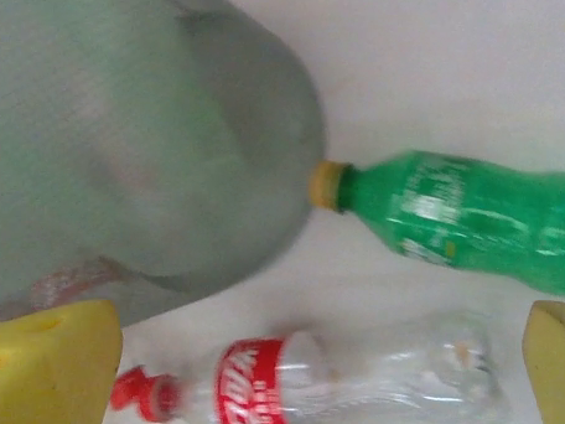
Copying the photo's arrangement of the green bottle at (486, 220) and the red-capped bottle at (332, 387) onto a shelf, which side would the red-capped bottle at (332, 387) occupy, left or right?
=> Left
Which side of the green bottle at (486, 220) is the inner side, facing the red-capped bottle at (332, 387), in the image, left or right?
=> Left
